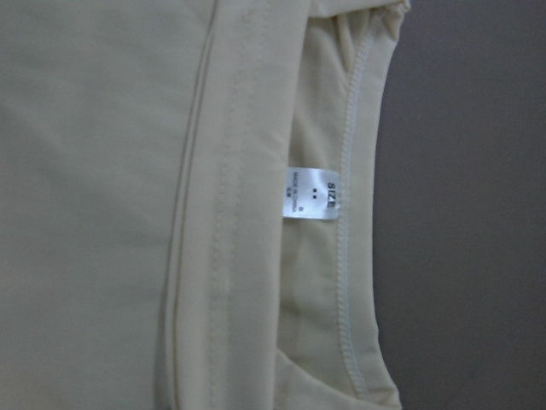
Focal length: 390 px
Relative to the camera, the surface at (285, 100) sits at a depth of 6 inches.
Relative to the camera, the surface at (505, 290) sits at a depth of 7 inches.
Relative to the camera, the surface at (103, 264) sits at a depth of 5 inches.
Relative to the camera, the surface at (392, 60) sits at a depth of 7 inches.
